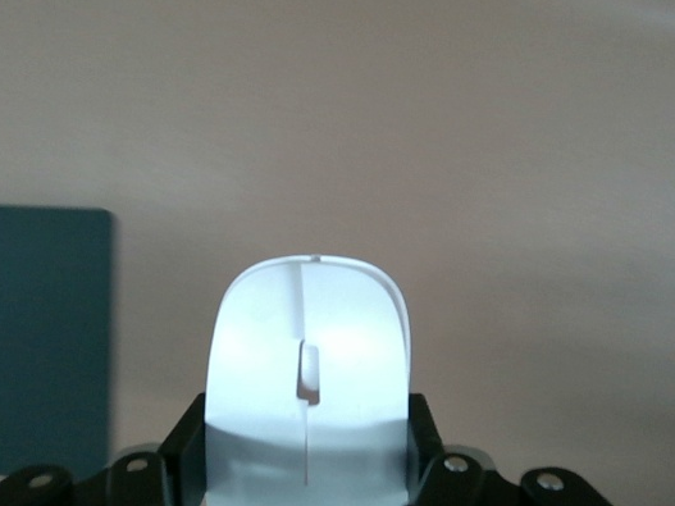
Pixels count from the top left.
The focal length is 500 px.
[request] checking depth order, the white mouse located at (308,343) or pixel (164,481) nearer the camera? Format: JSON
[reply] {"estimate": "pixel (164,481)"}
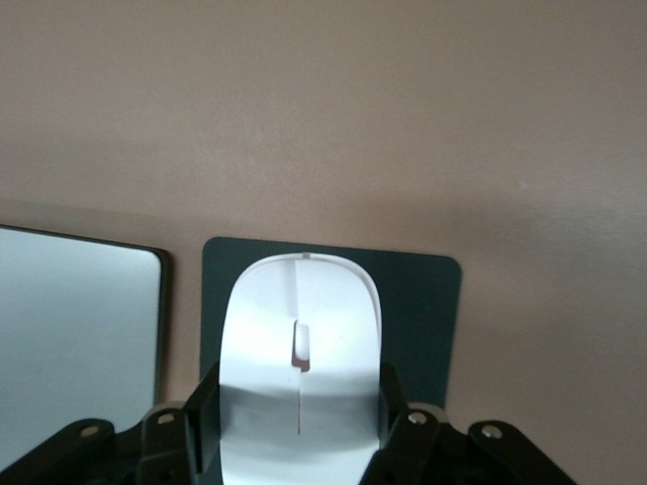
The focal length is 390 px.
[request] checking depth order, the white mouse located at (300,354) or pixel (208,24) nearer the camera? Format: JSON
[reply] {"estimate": "white mouse located at (300,354)"}
